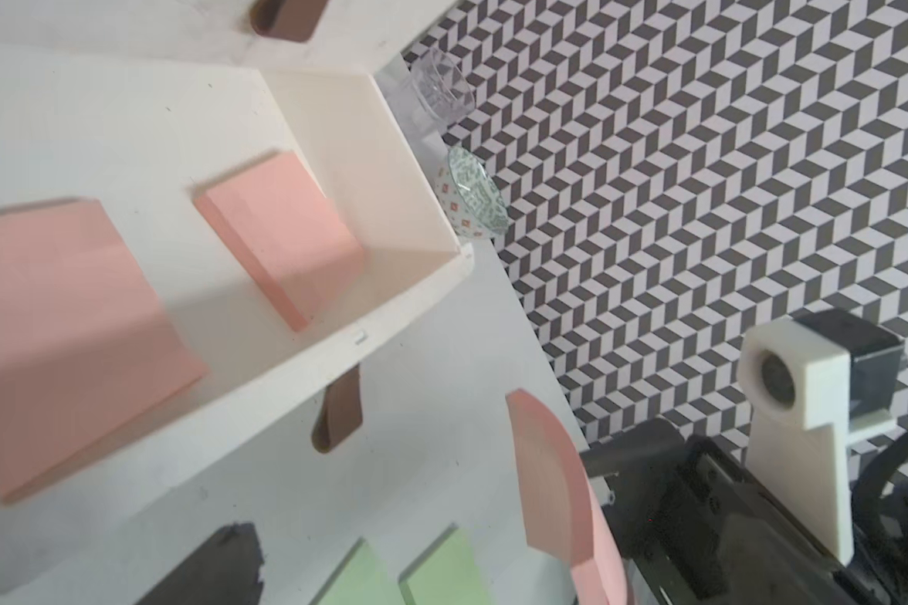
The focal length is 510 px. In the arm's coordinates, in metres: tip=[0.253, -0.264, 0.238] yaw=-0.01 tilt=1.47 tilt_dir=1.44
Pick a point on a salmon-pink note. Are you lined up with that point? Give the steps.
Salmon-pink note: pixel (25, 302)
Where the gripper would land if it went straight down: below the picture
Offset right in the picture ≈ -0.079 m
Offset up in the picture ≈ 0.079 m
Picture right, in the arm's axes = (cos(yaw), sin(yaw)) = (cos(-0.01), sin(-0.01)) = (1.000, -0.010)
Picture up, in the arm's axes = (-sin(yaw), cos(yaw)) = (0.010, 1.000)
Move = offset right · picture right + offset up · picture up = -0.079 · (1.000, -0.010) + 0.079 · (0.010, 1.000) = (-0.078, 0.080) m
Goal = tip + move = (0.253, -0.264) + (-0.078, 0.080) = (0.175, -0.184) m
Distance to move = √((-0.078)² + 0.080²) = 0.112 m
Lined up (within 0.02 m)? 0.112 ≥ 0.02, so no
